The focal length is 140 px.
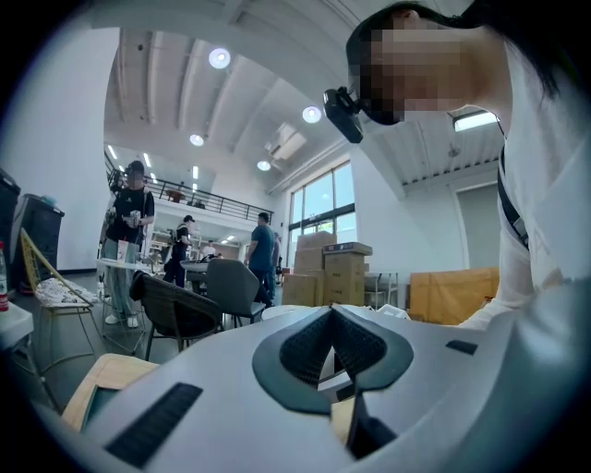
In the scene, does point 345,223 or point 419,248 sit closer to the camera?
point 419,248

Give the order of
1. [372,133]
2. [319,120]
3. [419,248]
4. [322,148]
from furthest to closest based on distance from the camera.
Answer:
[322,148] > [319,120] > [419,248] > [372,133]

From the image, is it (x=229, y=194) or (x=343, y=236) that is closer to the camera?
(x=343, y=236)

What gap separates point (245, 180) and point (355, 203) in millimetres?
4755

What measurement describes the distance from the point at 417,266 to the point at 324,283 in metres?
2.114

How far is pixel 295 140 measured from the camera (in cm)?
439.4

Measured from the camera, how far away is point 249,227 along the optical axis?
17.947 feet

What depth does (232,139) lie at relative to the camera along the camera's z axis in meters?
4.840

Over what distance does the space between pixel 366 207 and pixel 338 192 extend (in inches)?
52.79

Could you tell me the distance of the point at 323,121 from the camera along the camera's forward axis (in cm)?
370.8

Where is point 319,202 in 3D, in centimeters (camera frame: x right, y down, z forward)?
(77.4, -127.3, 513.0)

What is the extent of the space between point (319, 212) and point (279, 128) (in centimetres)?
325.8

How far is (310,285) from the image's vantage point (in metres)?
2.449

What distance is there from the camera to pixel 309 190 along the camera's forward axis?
5.591 meters

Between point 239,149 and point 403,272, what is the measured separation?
7184 millimetres

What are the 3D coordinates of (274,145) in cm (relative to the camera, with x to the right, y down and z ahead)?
(-80.6, -309.8, 421.6)

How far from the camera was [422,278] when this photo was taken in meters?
2.248

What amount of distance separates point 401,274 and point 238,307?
329.9 cm

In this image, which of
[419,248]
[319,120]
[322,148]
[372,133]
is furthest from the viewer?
[322,148]

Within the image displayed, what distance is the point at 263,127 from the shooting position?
4.226 m

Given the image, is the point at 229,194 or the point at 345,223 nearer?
the point at 345,223

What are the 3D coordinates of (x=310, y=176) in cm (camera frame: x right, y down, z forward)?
(47.9, -233.4, 519.1)

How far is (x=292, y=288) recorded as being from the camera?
100.45 inches
